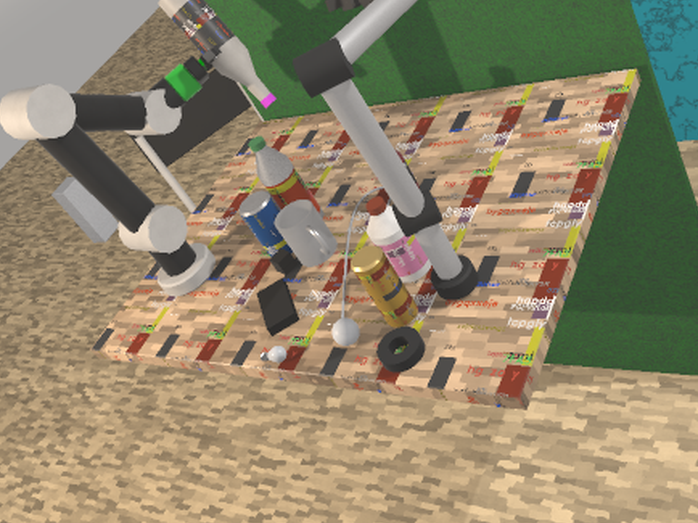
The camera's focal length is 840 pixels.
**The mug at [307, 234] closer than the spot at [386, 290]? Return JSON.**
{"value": false}

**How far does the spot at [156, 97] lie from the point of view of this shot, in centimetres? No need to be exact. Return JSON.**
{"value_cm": 164}

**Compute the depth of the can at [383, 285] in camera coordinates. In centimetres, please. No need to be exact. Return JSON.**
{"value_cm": 123}

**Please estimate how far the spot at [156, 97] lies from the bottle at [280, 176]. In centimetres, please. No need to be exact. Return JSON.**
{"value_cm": 33}

